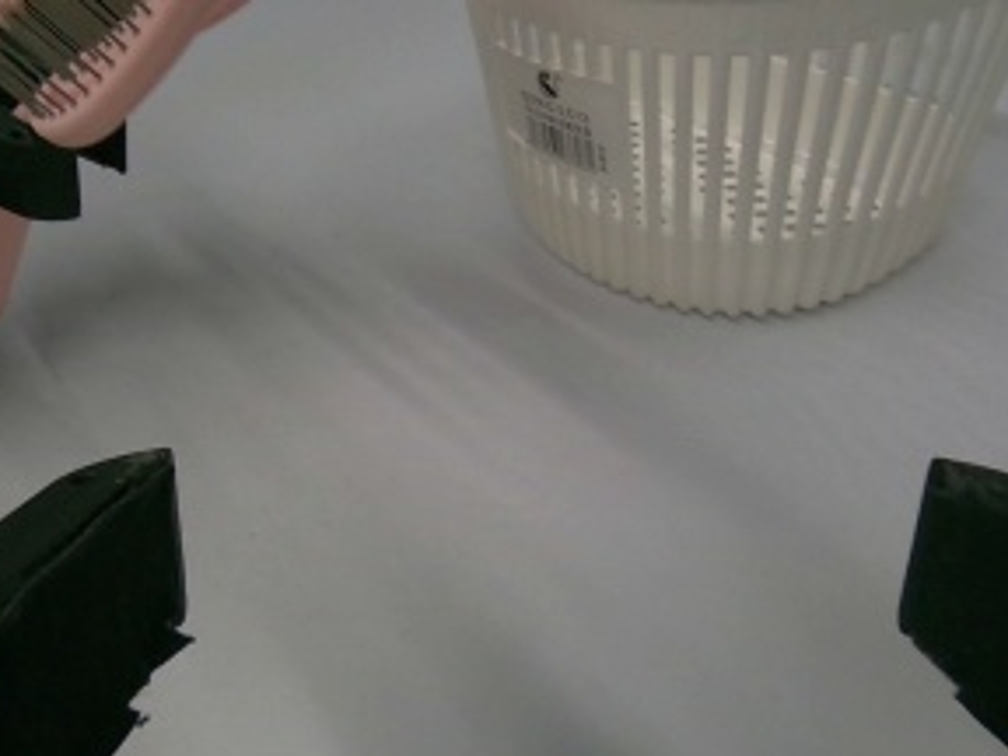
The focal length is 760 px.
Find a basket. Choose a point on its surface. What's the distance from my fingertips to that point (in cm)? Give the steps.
Where the fingertips would meet: pixel (524, 464), depth ≈ 11.2 cm
Basket: pixel (757, 159), depth ≈ 18.4 cm
Forward = object depth − fingertip depth = 18.4 − 11.2 = 7.2 cm
Right of the fingertips ≈ 6.2 cm
Down from the fingertips ≈ -7.0 cm
Distance = √(forward² + right² + down²) = √(7.2² + 6.2² + (-7.0)²) = 11.8 cm
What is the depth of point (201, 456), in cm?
23.4
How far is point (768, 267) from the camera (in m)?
0.208
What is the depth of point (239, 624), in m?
0.194
